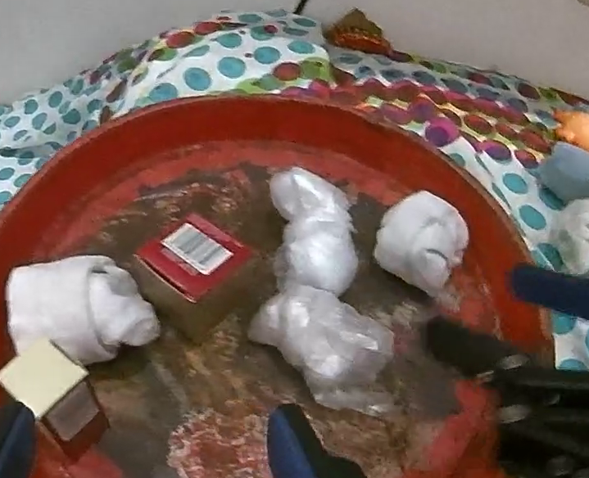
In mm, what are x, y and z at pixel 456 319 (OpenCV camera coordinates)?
(101, 46, 294)

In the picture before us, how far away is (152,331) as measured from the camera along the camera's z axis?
0.235m

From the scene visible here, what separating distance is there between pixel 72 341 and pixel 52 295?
0.081 feet

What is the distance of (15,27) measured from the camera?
1.766ft

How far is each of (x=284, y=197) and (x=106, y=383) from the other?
0.142 m

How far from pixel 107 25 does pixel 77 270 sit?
43.0cm

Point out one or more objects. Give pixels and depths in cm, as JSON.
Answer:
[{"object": "white sock roll", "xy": [77, 305], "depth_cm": 21.3}, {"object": "red box", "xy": [196, 272], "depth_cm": 23.9}, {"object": "round red tray", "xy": [470, 203], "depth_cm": 32.1}, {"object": "cream-topped box", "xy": [52, 395], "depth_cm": 17.0}]

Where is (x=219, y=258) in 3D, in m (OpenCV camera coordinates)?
(-0.037, 0.010, 0.247)

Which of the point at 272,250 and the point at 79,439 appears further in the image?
the point at 272,250

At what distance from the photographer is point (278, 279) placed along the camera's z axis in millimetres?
293

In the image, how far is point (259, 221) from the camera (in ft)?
1.071

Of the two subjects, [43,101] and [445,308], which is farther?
[43,101]

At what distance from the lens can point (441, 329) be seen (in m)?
0.202

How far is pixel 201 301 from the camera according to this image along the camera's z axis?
0.770ft

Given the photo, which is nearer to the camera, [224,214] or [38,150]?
[224,214]

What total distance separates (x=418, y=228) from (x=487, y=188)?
117 millimetres

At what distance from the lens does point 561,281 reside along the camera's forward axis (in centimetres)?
21.3

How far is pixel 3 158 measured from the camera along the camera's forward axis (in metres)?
0.557
